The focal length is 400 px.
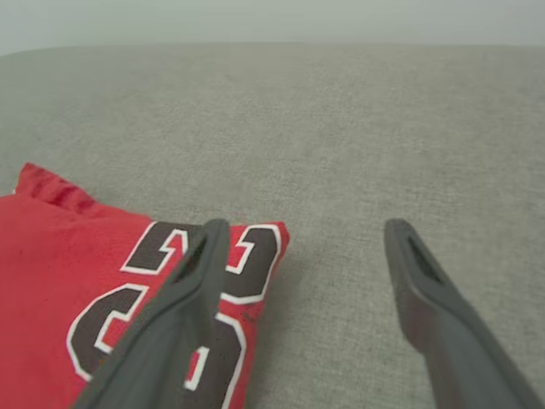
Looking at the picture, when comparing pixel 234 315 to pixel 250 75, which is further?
pixel 250 75

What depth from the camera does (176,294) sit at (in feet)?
0.27

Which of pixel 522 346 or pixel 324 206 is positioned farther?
pixel 324 206

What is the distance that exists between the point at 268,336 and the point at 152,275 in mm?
62

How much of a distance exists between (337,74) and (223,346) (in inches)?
10.56

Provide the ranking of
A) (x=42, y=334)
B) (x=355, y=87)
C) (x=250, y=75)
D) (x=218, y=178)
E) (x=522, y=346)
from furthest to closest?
(x=250, y=75), (x=355, y=87), (x=218, y=178), (x=42, y=334), (x=522, y=346)

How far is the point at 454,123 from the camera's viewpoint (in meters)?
0.27

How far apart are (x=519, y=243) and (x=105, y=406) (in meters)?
0.20

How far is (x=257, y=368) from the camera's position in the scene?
183 millimetres

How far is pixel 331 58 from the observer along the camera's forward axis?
1.243 feet

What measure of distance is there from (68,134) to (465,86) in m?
0.34

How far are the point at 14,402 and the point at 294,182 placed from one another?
0.590 feet

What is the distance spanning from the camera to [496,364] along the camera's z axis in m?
0.06

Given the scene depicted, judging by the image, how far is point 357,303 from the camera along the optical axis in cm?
19.1

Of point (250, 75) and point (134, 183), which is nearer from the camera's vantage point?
point (134, 183)

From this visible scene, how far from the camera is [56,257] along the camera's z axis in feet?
0.71

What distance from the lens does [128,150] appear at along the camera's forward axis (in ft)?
1.05

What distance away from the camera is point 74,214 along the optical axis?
0.24 metres

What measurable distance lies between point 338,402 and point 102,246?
14.0cm

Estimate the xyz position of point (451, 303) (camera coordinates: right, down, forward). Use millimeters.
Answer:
(36, 20, 76)

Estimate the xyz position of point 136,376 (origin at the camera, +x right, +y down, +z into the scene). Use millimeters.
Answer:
(-22, 29, 66)

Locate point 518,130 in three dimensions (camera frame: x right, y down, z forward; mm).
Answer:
(166, -50, 251)

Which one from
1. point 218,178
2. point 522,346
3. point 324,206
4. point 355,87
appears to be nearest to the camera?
point 522,346
